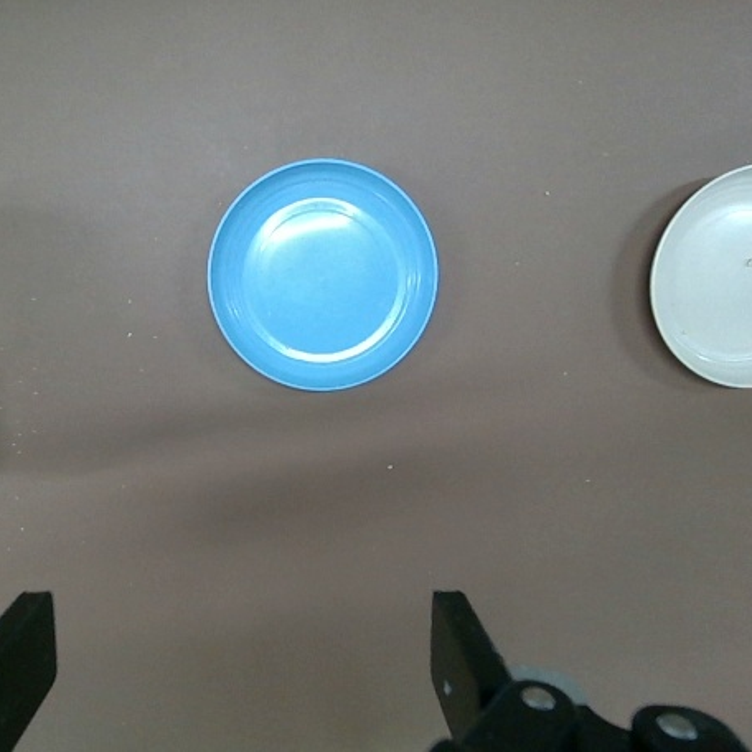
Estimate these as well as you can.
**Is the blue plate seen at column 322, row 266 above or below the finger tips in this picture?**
Above.

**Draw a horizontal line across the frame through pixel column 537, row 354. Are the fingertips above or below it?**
Below.

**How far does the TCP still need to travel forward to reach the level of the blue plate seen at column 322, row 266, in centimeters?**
Approx. 41.3 centimeters.

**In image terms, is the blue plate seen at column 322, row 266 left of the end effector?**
nope

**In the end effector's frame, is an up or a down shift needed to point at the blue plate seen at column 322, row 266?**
Up.

